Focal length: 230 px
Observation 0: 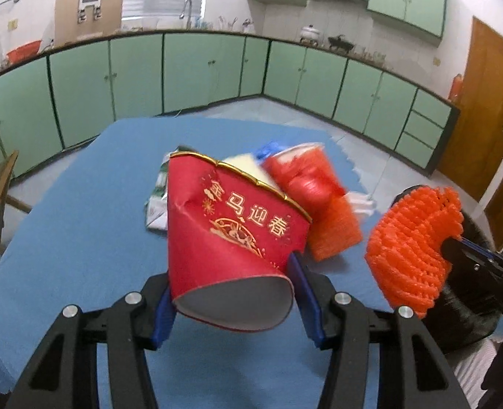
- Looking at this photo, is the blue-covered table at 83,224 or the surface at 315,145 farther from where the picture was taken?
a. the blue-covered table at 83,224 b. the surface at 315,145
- b. the surface at 315,145
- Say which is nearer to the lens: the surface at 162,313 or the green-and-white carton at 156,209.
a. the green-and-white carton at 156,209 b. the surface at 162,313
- b. the surface at 162,313
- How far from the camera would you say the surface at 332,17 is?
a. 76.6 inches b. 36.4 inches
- a. 76.6 inches
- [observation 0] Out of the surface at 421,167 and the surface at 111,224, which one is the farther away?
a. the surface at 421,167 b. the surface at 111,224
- a. the surface at 421,167
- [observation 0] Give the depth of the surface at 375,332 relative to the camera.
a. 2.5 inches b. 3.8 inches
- a. 2.5 inches
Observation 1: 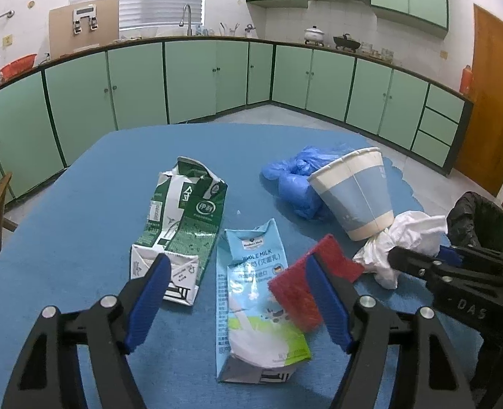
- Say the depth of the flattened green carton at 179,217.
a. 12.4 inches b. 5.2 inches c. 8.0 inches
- c. 8.0 inches
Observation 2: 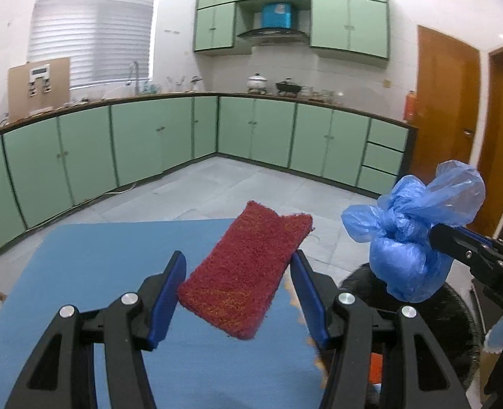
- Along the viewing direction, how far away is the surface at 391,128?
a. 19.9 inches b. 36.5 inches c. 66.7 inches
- c. 66.7 inches
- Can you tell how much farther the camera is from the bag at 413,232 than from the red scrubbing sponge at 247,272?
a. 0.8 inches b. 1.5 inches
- b. 1.5 inches
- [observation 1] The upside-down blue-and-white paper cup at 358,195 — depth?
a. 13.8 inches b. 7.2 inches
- b. 7.2 inches
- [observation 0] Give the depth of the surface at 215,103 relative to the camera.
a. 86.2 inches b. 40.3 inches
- a. 86.2 inches
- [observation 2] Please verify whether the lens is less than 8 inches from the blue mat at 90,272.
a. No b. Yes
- a. No
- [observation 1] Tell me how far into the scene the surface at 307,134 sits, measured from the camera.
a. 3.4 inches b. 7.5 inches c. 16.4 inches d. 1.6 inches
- c. 16.4 inches
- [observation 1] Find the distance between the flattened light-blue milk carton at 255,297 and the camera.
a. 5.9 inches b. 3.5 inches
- a. 5.9 inches
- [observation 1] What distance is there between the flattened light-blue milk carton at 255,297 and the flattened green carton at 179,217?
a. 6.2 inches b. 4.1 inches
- b. 4.1 inches
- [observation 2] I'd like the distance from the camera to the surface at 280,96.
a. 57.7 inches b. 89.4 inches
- b. 89.4 inches
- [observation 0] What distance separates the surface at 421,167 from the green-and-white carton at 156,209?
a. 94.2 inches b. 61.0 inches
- a. 94.2 inches
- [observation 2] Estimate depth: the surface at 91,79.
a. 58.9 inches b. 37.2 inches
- a. 58.9 inches
